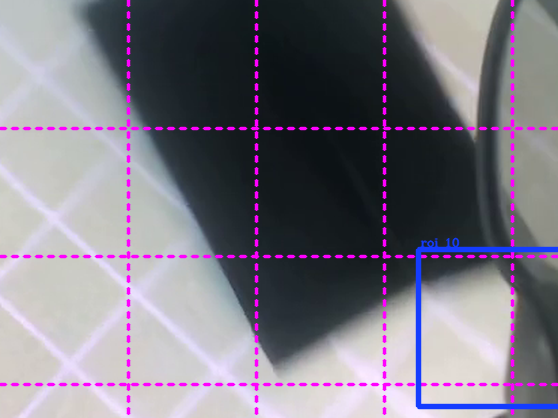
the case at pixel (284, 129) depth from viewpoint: 34 cm
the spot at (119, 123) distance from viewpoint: 35 cm
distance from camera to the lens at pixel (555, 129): 34 cm
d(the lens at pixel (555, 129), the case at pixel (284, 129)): 11 cm
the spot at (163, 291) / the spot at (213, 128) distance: 7 cm
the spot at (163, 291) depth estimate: 34 cm
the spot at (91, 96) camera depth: 35 cm
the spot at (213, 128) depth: 35 cm
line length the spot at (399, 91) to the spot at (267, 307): 11 cm
